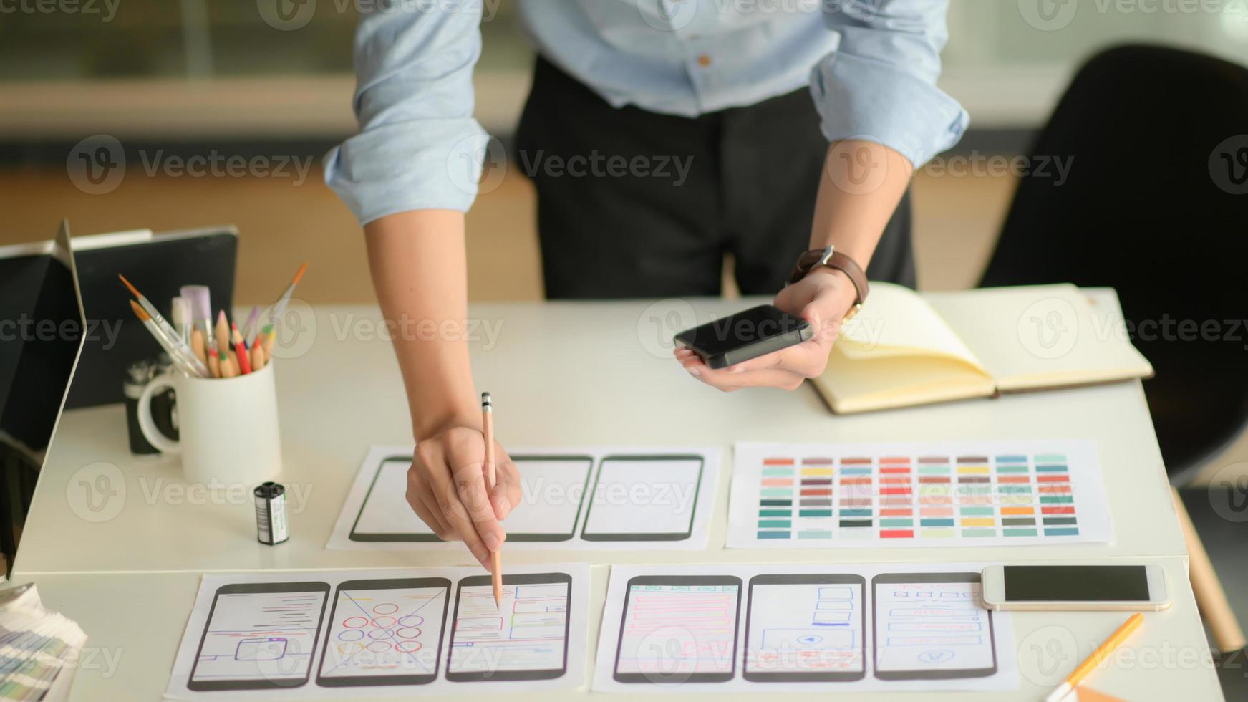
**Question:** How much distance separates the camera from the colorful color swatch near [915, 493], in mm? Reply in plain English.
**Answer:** The colorful color swatch near [915, 493] appears at a camera distance of 1513 mm.

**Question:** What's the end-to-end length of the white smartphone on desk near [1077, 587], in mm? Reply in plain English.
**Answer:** In the real world, the longest dimension of the white smartphone on desk near [1077, 587] is about 132 mm.

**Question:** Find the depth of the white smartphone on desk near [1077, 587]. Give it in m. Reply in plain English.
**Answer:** From where the picture was taken, the white smartphone on desk near [1077, 587] is about 1.385 m away.

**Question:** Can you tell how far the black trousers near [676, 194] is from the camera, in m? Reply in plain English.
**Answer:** In this image, the depth of the black trousers near [676, 194] is roughly 1.914 m.

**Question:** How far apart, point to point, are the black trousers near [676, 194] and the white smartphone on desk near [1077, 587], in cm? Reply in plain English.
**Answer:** The real-world distance between the black trousers near [676, 194] and the white smartphone on desk near [1077, 587] is approximately 68.2 cm.

